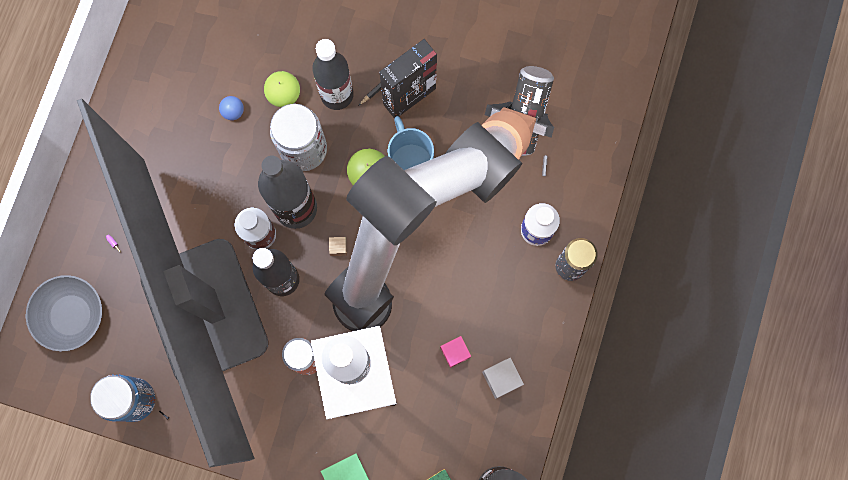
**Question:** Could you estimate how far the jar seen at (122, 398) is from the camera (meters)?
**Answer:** Roughly 1.67 m.

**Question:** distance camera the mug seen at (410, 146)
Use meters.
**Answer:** Roughly 1.88 m.

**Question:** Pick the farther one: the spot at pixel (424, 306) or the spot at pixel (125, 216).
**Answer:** It would be the spot at pixel (424, 306).

